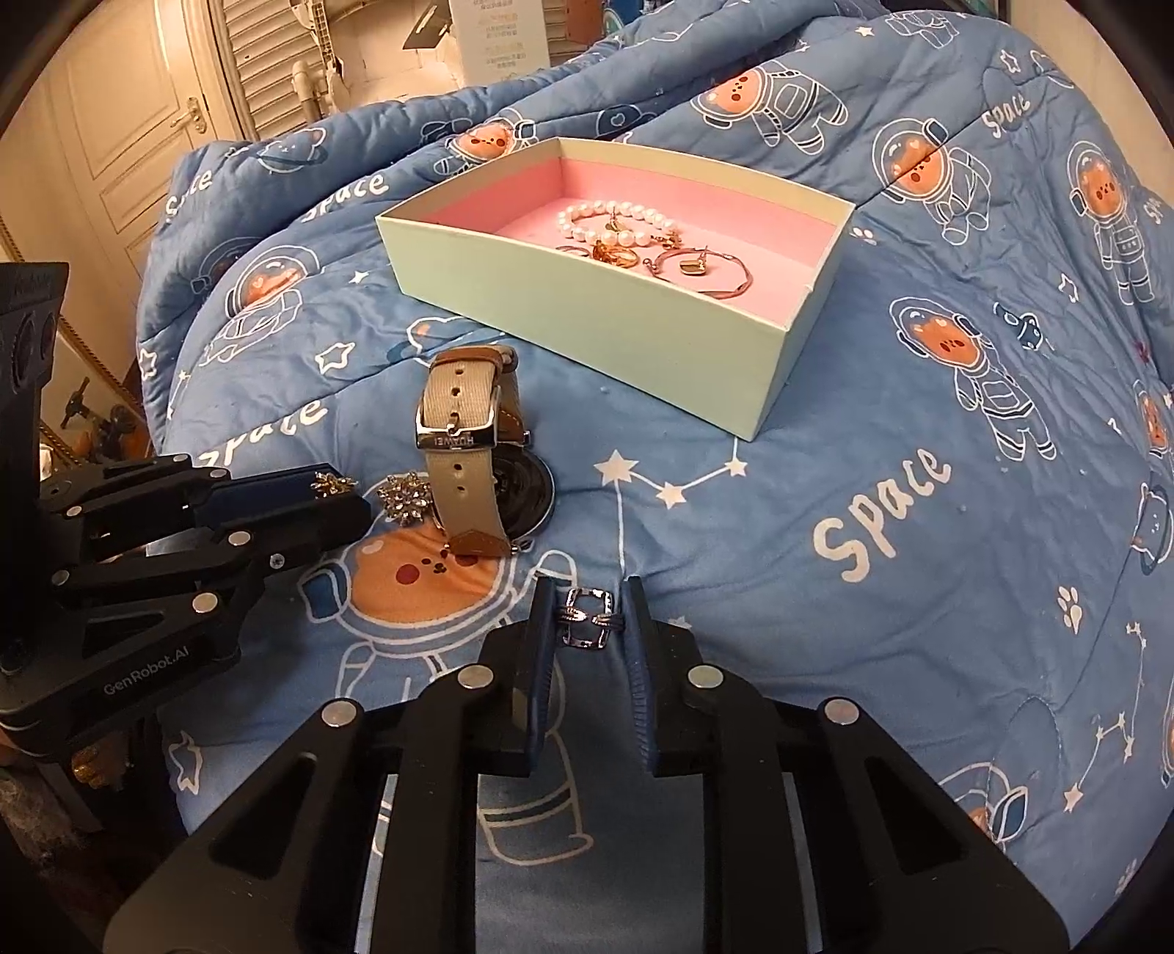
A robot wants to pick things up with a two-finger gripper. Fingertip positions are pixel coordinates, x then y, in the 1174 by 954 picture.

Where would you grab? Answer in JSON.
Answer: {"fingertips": [[416, 457], [558, 492]]}

